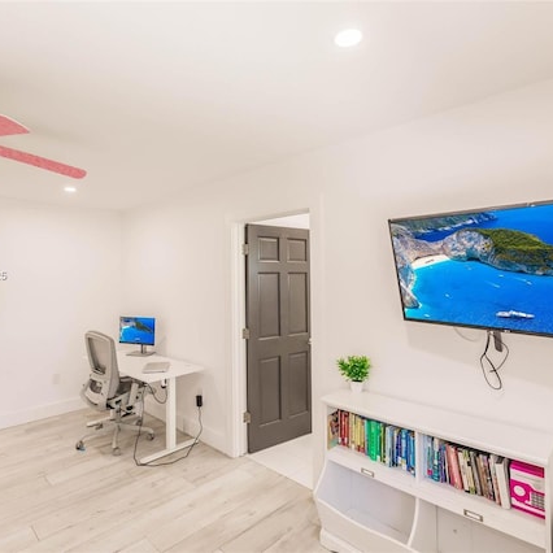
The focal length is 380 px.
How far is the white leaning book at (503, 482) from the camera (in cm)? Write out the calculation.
Edges: (500, 456), (503, 508)
Physical size ~ 22.0 cm
Size in the image = sqrt((503 - 500)**2 + (508 - 456)**2) = 52 px
Depth = focal length * physical size / size in the image = 380 * 22.0 / 52 = 160.8 cm
